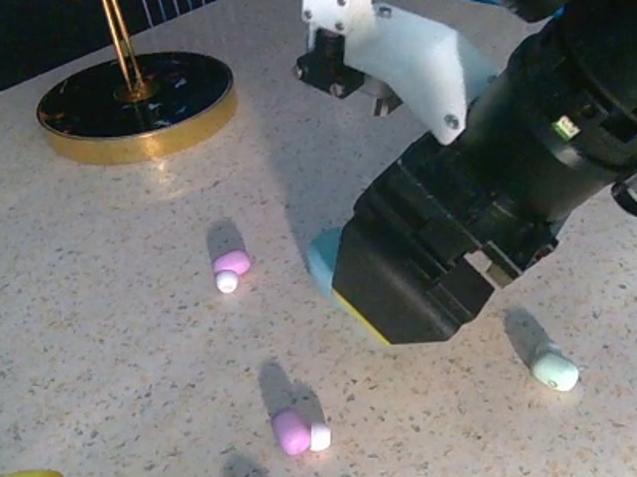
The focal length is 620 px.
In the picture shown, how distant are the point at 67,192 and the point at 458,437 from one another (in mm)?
323

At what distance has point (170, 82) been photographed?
0.528 metres

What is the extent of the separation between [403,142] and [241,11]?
0.336 metres

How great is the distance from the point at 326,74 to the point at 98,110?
30.6 centimetres

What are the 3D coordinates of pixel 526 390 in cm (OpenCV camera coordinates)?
(9.6, 7.0, 27.7)

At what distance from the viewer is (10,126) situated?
0.538 m

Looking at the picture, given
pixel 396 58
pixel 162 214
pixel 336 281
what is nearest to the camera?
pixel 396 58

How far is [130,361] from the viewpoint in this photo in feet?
1.049

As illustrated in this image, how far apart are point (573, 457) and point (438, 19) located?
499 millimetres

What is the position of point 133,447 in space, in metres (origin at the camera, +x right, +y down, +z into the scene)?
(-0.082, 0.094, 0.279)

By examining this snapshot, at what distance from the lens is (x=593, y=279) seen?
32.7cm

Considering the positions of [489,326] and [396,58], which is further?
[489,326]

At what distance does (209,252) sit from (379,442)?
0.551 ft

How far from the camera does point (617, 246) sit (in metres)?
0.346

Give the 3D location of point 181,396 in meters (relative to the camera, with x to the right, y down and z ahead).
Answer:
(-0.065, 0.076, 0.298)

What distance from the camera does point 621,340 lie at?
29.2cm

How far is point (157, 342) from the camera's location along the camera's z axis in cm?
32.8

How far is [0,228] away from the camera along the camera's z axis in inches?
16.68

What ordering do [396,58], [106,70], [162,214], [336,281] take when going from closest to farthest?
[396,58] < [336,281] < [162,214] < [106,70]

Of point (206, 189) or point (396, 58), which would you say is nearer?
point (396, 58)

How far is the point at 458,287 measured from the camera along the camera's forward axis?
0.766ft

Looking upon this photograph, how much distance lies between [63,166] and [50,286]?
0.449 feet

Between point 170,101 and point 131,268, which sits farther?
point 170,101
